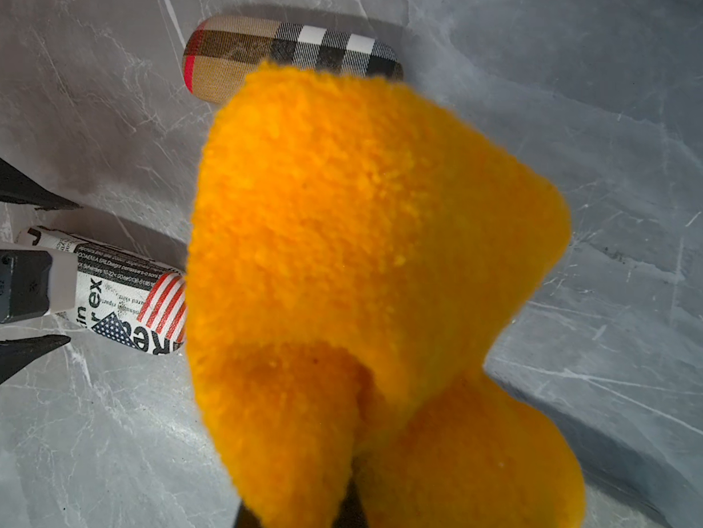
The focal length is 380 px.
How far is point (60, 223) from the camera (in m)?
0.34
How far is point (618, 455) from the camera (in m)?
0.24
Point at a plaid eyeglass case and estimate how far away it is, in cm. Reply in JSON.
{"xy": [230, 44], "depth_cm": 26.9}
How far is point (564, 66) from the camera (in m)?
0.25
